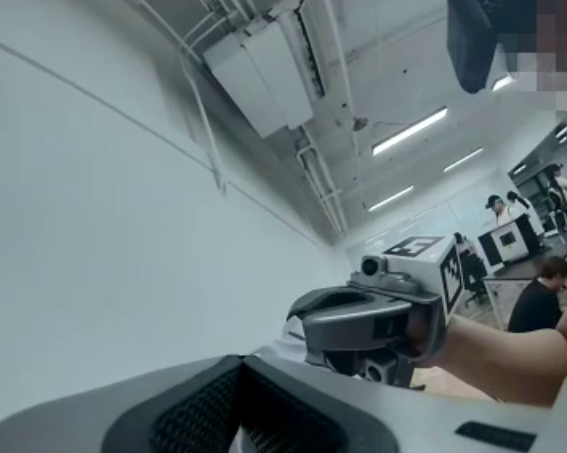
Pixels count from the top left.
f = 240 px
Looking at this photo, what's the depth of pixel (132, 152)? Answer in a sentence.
Pixel (132, 152) sits about 24.8 inches away.

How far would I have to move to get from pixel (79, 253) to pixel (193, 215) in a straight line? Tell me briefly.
Approximately 18.4 inches.

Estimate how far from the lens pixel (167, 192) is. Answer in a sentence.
It's roughly 28.1 inches from the lens.

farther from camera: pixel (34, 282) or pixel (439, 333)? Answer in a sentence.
Pixel (34, 282) is the farther one.

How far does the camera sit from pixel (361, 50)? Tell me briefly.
About 102.2 inches.

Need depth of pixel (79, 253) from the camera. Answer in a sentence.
It's about 13.3 inches away.

